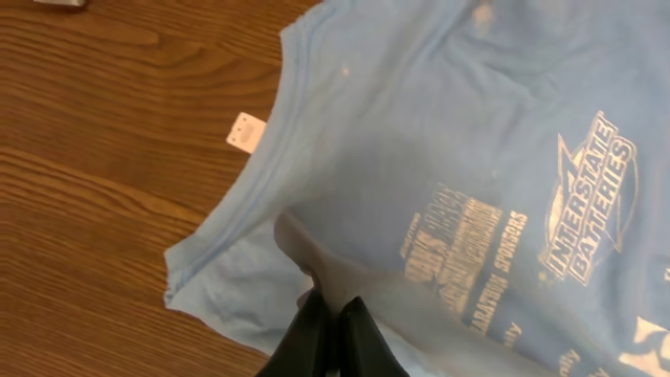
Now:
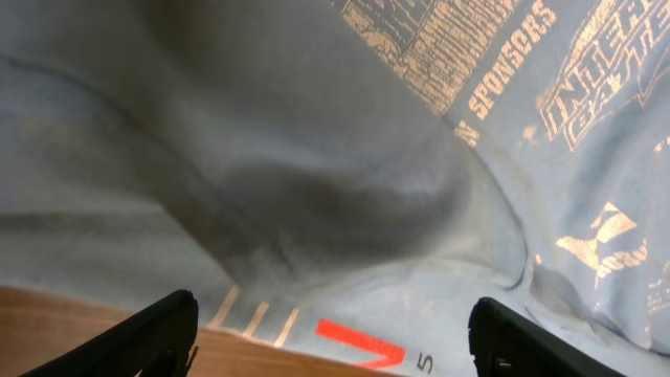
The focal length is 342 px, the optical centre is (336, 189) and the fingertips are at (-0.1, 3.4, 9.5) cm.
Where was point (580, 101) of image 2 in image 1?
[568, 254]
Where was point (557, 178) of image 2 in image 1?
[585, 305]
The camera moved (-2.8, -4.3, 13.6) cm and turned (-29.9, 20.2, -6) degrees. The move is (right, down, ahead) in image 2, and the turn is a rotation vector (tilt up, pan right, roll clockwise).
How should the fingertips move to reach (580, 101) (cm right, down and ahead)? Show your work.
Match in image 1: (568, 254)
Lens distortion: small
Corrected for the turn = (568, 254) rotated by (29.9, -20.2, 6) degrees = (425, 88)
Parallax in x = 425 − 580 = -155 px
Pixels from centre = 425 − 336 = 89 px
Depth = (focal length × move right − pixels from centre × move ahead) / parallax = (342 × (-2.8) − 89 × 13.6) / (-155) = (-957.6 − 1210.4) / (-155) = -2168 / (-155) = 14.0 cm
Right of the camera ≈ 10.2 cm
Down from the camera ≈ -3.7 cm
Offset = (right, down, depth) − fingertips = (10.2, -3.7, 14.0) − (-0.1, 3.4, 9.5) = (10.3, -7.1, 4.5) cm
Would the fingertips close on that exact spot? no
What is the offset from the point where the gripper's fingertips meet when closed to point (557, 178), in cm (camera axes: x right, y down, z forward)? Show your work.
Match in image 1: (585, 305)
Lens distortion: small
Corrected for the turn = (585, 305) rotated by (29.9, -20.2, 6) degrees = (424, 132)
Parallax in x = 424 − 557 = -133 px
Pixels from centre = 424 − 336 = 88 px
Depth = (focal length × move right − pixels from centre × move ahead) / parallax = (342 × (-2.8) − 88 × 13.6) / (-133) = (-957.6 − 1196.8) / (-133) = -2154.4 / (-133) = 16.2 cm
Right of the camera = (x − centre x) × depth / focal length = (557 − 336) × 16.2 / 342 = 10.5 cm
Down from the camera = (y − centre y) × depth / focal length = (178 − 189) × 16.2 / 342 = -0.5 cm
Offset = (right, down, depth) − fingertips = (10.5, -0.5, 16.2) − (-0.1, 3.4, 9.5) = (10.6, -3.9, 6.7) cm
Would the fingertips close on that exact spot? no
